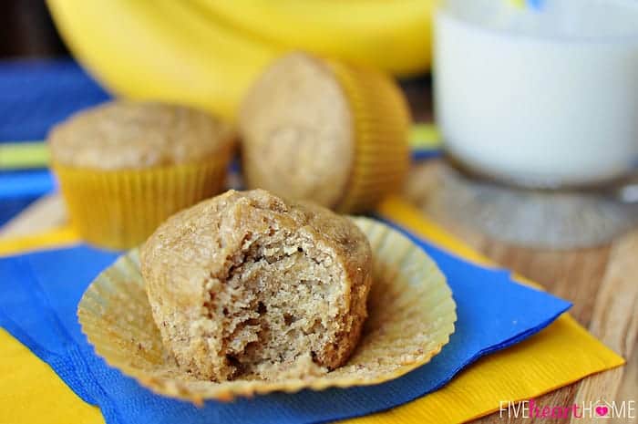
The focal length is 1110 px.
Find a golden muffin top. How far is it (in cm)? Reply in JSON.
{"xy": [137, 137], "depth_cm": 42.2}
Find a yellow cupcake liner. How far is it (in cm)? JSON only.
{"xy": [373, 360], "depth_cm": 32.8}
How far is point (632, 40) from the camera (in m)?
0.407
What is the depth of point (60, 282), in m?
0.389
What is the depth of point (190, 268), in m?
0.316
